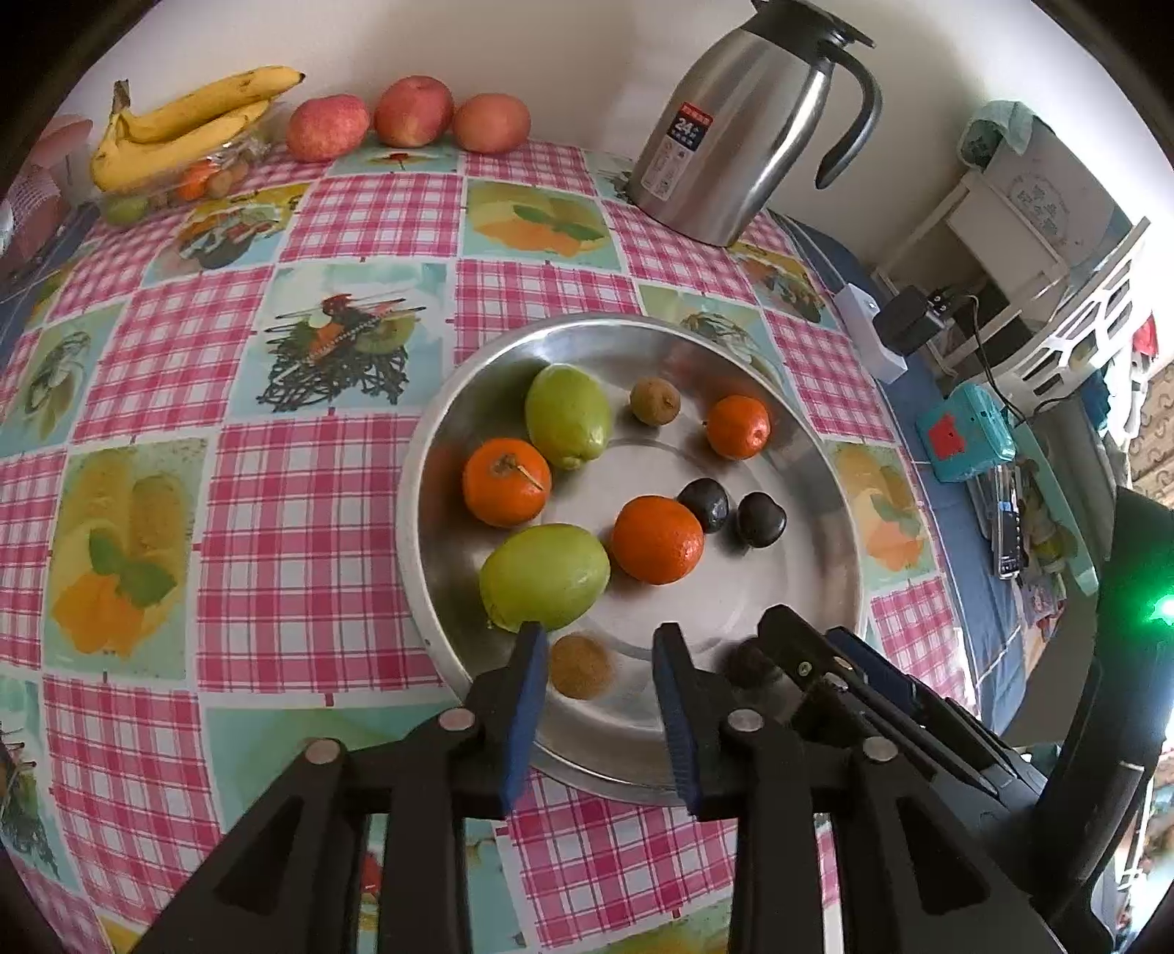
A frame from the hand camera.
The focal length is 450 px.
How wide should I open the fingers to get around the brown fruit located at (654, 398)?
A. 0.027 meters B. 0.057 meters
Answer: A.
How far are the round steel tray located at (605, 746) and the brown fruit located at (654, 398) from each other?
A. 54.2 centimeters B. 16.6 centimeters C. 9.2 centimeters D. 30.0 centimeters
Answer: B.
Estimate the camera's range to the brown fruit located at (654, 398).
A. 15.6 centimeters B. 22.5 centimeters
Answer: B.
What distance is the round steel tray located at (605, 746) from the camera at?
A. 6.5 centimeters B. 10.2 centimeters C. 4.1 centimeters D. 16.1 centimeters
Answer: D.
